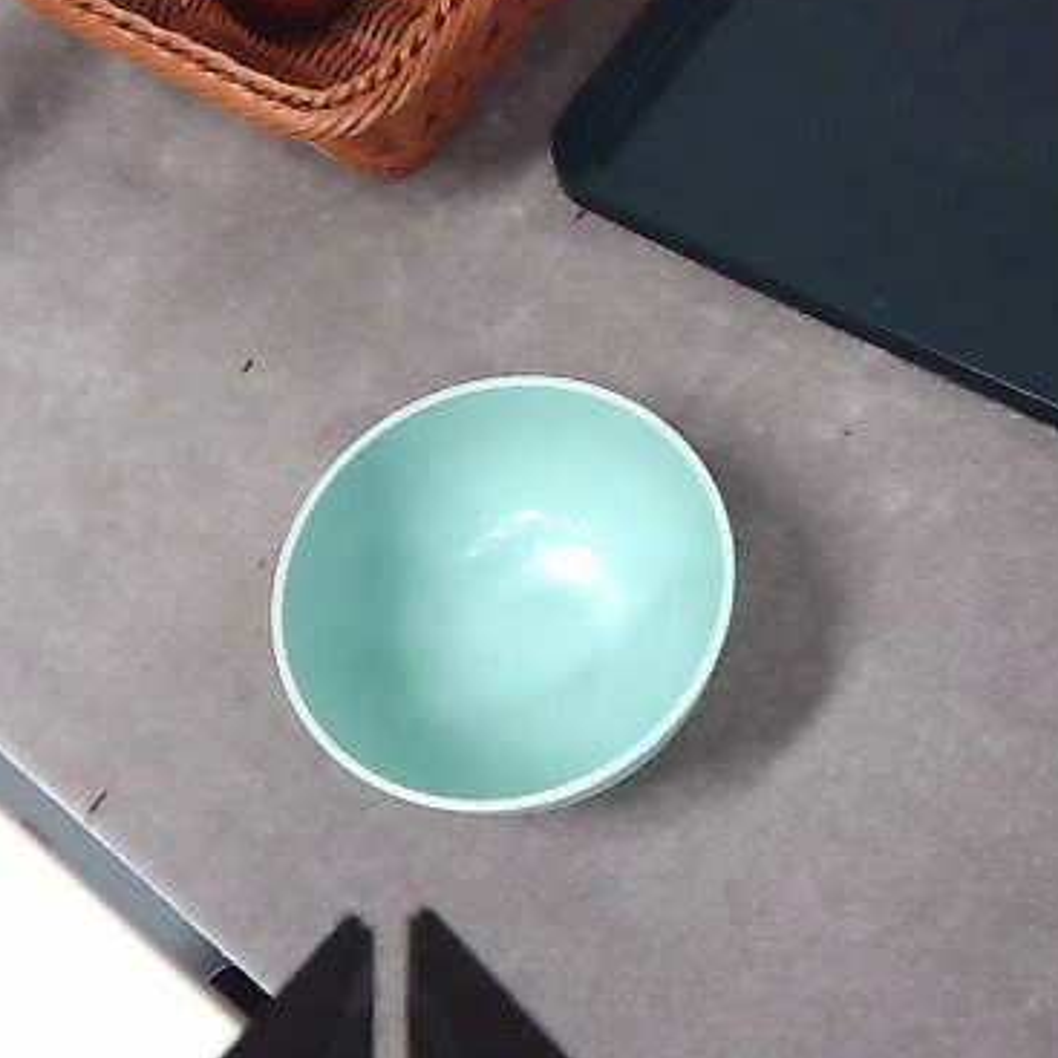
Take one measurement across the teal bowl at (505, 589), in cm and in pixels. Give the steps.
Physical size: about 12.2 cm
Edge pixels: (275, 595), (730, 595)
Size in pixels = 730 - 275 = 455 px
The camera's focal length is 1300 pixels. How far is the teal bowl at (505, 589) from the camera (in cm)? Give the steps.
Distance = focal length * physical size / size in pixels = 1300 * 12.2 / 455 = 34.9 cm
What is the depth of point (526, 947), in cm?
34.9
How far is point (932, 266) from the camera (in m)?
0.378
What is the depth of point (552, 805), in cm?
31.5
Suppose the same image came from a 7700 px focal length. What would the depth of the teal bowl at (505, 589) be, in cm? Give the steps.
Distance = focal length * physical size / size in pixels = 7700 * 12.2 / 455 = 206.5 cm
